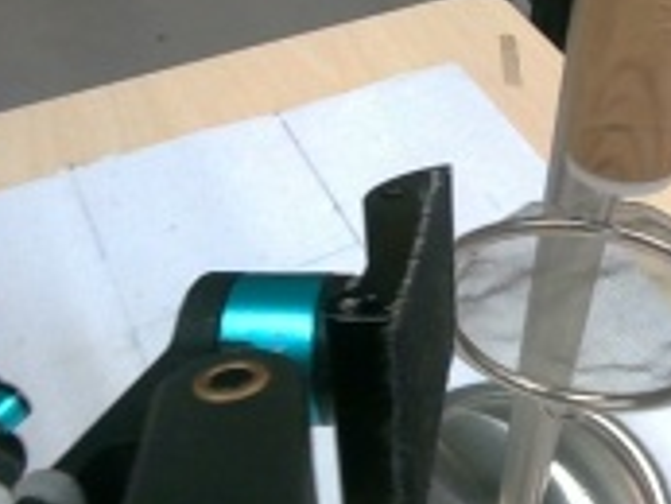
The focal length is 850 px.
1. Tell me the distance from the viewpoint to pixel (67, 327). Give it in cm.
Around 46.9 cm.
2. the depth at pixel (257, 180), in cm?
Its depth is about 53.2 cm.
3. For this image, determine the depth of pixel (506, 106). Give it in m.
Estimated at 0.586 m.
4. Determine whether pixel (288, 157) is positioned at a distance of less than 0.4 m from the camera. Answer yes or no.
No
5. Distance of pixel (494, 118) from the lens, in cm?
The camera is 55.5 cm from pixel (494, 118).
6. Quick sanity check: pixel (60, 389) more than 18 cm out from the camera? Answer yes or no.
Yes
